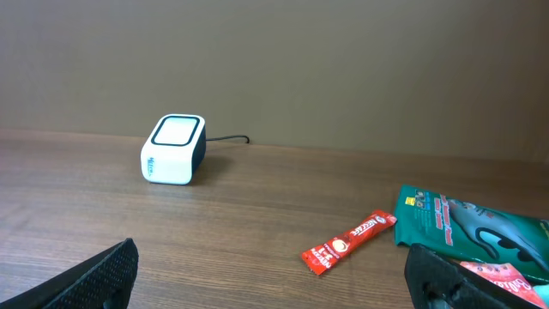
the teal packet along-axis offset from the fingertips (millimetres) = 216
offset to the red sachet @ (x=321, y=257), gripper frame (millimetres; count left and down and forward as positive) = [-57, 179, 178]
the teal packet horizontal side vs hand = right
